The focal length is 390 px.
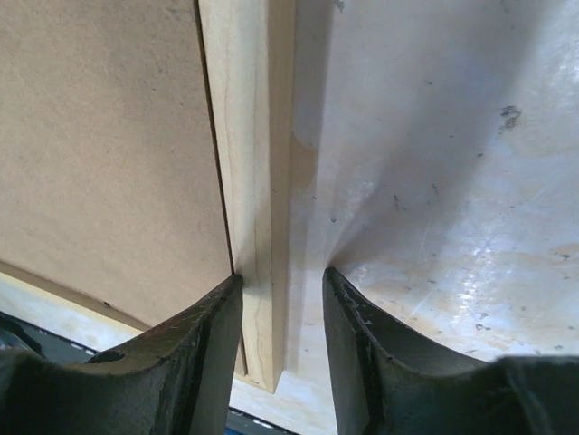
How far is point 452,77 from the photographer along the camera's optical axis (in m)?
0.082

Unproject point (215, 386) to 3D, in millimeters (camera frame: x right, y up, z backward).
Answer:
(-20, -45, -103)

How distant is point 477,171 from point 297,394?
20.9cm

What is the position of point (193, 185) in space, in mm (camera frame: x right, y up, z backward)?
(-34, 11, -140)

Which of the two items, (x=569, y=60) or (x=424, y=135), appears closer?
(x=569, y=60)

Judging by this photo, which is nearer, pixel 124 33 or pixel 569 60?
pixel 569 60

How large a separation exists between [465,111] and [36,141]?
0.524 ft

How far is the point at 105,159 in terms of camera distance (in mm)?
149

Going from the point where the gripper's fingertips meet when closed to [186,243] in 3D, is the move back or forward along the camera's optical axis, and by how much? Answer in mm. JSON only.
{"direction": "forward", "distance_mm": 20}

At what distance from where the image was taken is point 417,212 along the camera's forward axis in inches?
4.36

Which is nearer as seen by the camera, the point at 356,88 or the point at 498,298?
the point at 356,88

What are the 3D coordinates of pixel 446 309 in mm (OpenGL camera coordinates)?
(55, -32, -136)

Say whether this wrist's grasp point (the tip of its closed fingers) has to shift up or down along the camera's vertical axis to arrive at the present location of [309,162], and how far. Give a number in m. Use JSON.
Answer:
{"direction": "up", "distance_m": 0.037}

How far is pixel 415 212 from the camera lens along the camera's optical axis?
0.111 metres

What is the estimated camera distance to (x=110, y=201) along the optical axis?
0.169 meters

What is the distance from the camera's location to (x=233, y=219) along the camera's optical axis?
134 mm

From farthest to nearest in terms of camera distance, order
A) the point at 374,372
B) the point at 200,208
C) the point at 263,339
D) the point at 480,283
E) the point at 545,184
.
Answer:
the point at 263,339 → the point at 200,208 → the point at 480,283 → the point at 545,184 → the point at 374,372

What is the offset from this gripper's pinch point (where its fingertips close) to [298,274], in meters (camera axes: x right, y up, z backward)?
(0.008, -0.001, -0.007)

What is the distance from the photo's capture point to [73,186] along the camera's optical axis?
0.172m

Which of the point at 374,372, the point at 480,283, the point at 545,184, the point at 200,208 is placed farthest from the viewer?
the point at 200,208

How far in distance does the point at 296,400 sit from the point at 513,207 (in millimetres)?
214

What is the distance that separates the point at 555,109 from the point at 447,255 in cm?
5.2

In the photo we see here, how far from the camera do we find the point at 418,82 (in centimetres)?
8.5

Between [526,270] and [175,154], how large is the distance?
0.375ft

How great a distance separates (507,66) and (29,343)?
51.5cm

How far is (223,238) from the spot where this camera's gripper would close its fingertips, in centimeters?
2.6

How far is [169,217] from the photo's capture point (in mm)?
159
